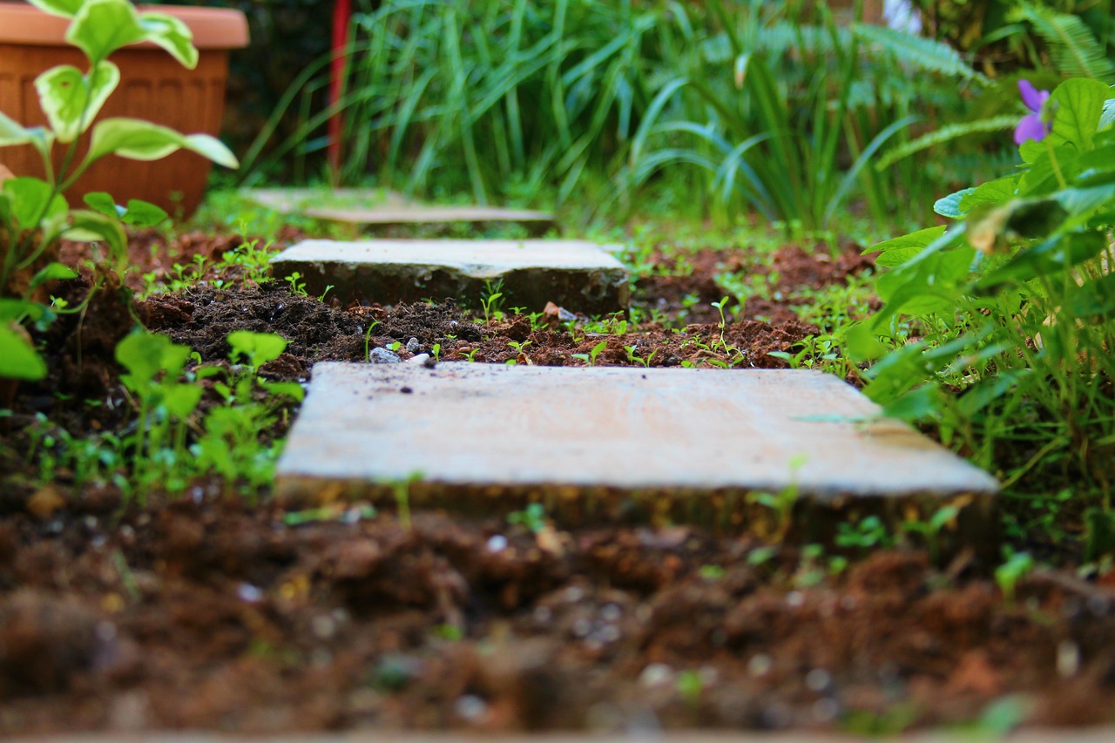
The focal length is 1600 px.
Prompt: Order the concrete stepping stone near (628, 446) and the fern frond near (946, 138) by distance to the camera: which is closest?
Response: concrete stepping stone

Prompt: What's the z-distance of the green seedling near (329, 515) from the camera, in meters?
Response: 0.82

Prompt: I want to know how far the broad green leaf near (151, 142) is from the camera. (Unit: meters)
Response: 0.90

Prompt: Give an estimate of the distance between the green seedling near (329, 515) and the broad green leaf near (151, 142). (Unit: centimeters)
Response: 24

